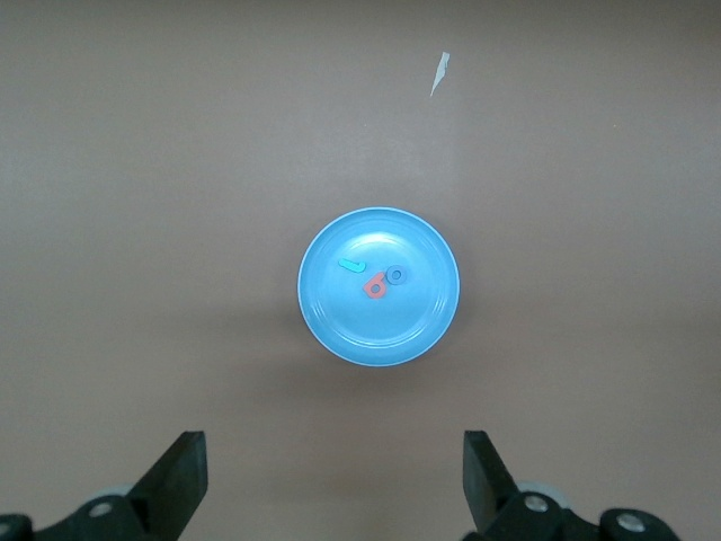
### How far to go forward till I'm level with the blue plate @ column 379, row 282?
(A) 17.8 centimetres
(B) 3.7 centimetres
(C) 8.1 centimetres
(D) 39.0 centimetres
(D) 39.0 centimetres

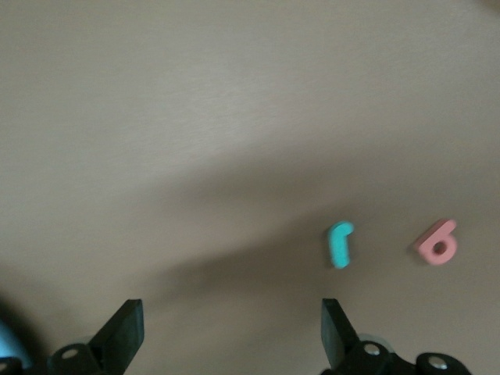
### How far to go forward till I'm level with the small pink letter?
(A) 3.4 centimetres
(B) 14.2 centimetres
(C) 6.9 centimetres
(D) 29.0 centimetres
(C) 6.9 centimetres

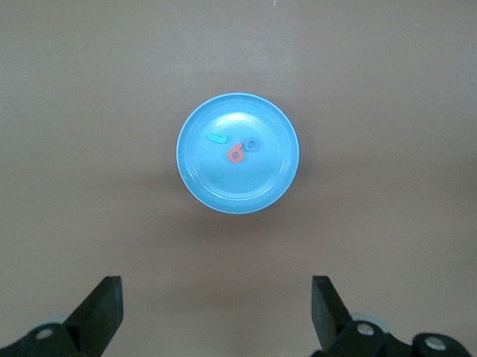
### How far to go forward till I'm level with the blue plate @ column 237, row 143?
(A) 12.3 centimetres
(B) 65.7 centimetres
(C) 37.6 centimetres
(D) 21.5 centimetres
(C) 37.6 centimetres

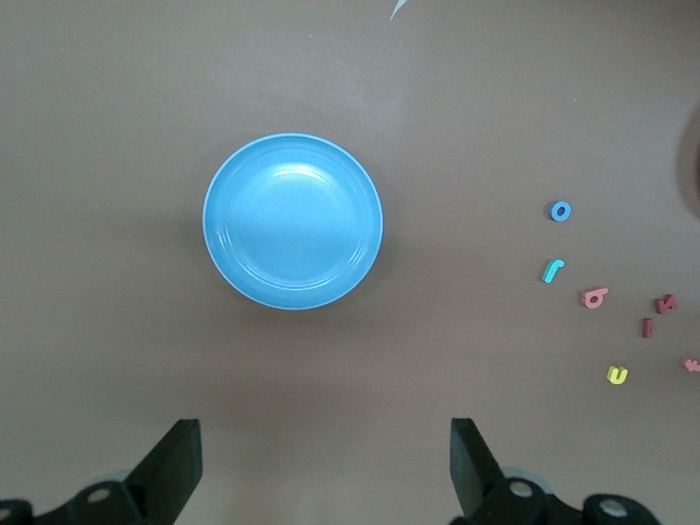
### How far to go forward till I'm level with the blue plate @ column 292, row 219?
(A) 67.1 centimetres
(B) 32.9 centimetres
(B) 32.9 centimetres

